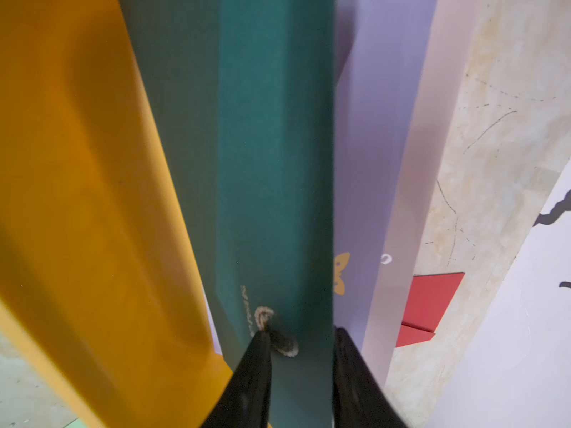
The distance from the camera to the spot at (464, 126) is 196 millimeters.
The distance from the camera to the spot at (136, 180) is 139 millimeters.
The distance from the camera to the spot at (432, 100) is 82 millimeters.
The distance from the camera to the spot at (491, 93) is 189 millimeters.
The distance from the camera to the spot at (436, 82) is 79 millimeters.
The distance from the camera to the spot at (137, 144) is 131 millimeters.
